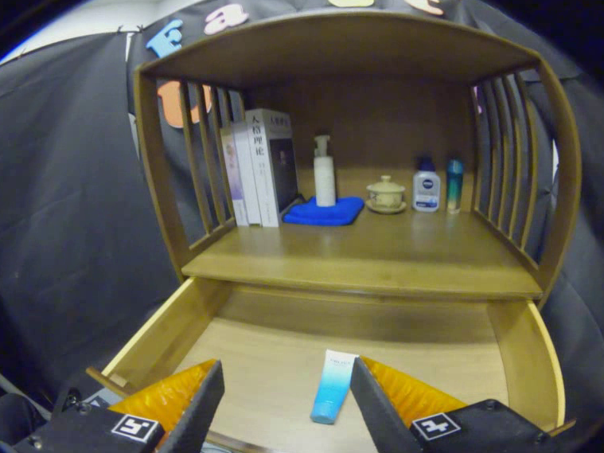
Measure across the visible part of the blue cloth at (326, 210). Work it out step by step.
Real size ≈ 14.2 cm
Edge pixels: (289, 210), (359, 210)
Apparent size = 359 − 289 = 70 px
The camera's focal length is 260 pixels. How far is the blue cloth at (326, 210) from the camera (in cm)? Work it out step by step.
Distance from the camera = focal length × real size / apparent size = 260 × 14.2 / 70 = 52.7 cm
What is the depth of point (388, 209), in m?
0.491
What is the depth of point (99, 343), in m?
0.985
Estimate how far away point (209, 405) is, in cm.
10.5
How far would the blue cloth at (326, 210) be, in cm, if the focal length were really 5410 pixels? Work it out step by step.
Distance from the camera = focal length × real size / apparent size = 5410 × 14.2 / 70 = 1097.5 cm
